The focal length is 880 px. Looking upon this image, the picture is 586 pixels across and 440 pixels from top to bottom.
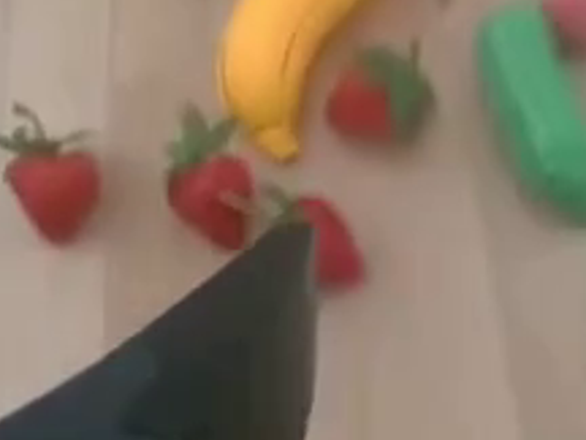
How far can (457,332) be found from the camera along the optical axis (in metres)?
0.307

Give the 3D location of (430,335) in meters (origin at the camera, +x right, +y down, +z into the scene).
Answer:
(0.048, 0.040, 0.309)

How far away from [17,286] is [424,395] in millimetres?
163

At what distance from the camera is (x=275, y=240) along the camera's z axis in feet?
0.322

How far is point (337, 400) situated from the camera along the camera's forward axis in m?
0.310

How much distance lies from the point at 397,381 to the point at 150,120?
148mm

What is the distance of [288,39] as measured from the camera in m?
0.334

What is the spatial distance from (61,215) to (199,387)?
287 millimetres

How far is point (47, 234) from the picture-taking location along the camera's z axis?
349 millimetres

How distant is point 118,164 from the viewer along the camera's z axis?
0.365 m

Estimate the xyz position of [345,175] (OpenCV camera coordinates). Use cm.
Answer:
(2.1, -1.8, 33.8)

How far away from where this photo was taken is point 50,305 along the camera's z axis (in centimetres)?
34.9

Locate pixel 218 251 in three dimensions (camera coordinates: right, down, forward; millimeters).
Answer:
(-27, 11, 340)

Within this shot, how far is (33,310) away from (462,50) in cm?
19.4

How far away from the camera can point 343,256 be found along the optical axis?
310 mm

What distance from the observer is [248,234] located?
33.3 cm

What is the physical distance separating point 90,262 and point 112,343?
3.4cm

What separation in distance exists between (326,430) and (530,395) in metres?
0.070
